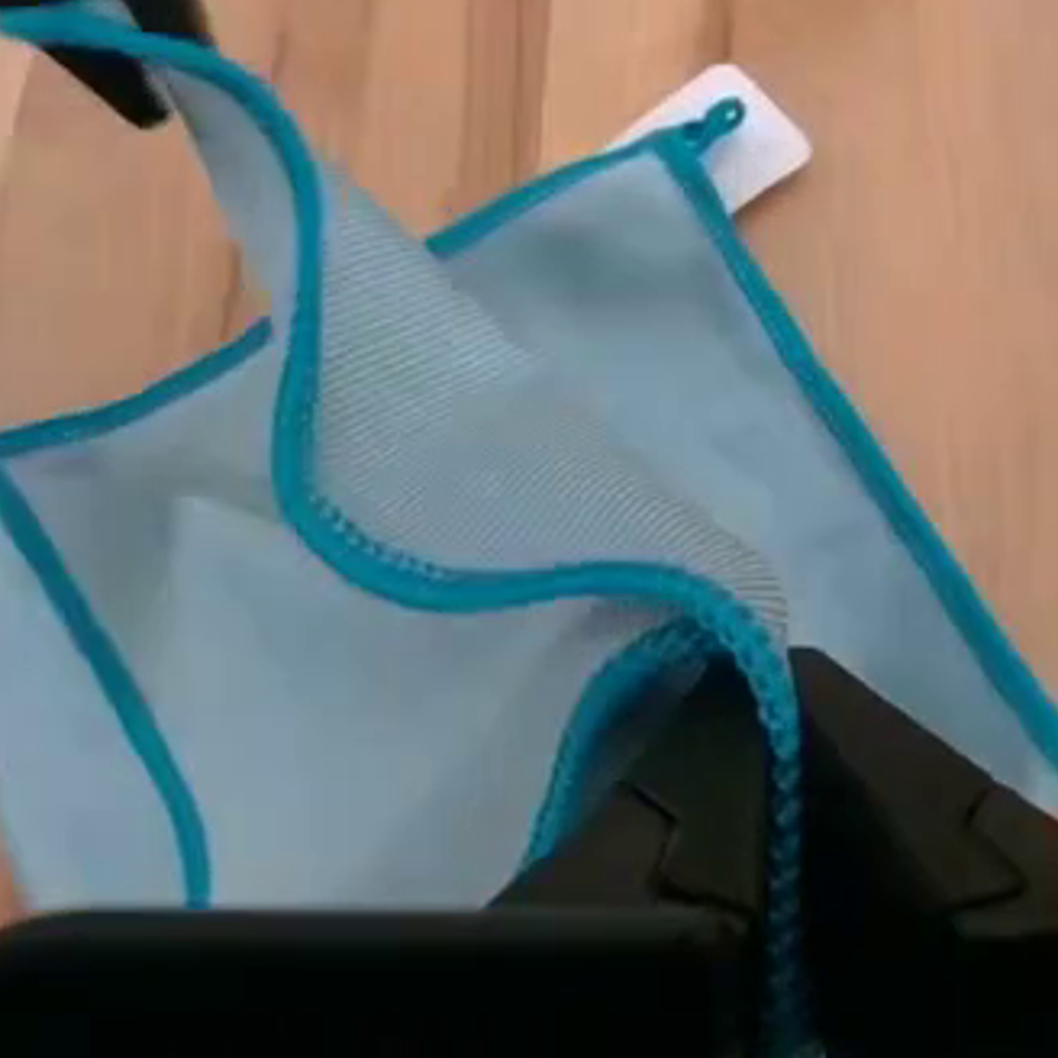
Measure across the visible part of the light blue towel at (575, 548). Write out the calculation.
Actual size ≈ 21.9 cm
Edges: (28, 425), (1007, 645)
Size in the image = √((1007 − 28)² + (645 − 425)²) = 1003 px
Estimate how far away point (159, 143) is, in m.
0.264
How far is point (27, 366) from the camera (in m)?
0.245
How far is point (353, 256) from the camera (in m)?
0.142
